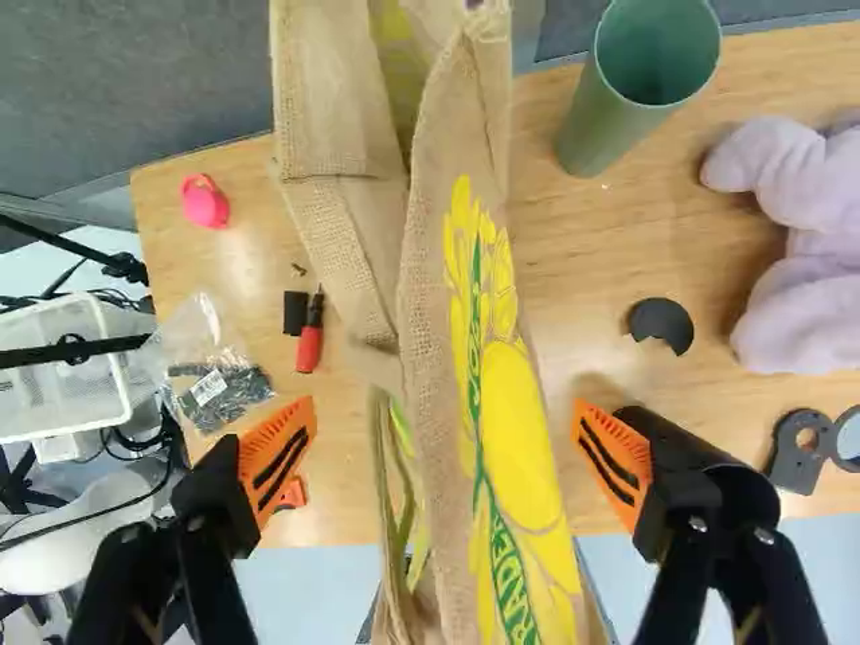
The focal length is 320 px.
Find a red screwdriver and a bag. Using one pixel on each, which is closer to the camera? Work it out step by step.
Red screwdriver: pixel (309, 335), depth ~ 43.4 cm
Bag: pixel (504, 442), depth ~ 25.2 cm
Compare the depths: 25.2 < 43.4
Closer to the camera: bag
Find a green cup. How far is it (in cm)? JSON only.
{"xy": [657, 61], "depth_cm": 26.0}
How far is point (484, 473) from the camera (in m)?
0.199
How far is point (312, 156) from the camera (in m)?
0.141
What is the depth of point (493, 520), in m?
0.214
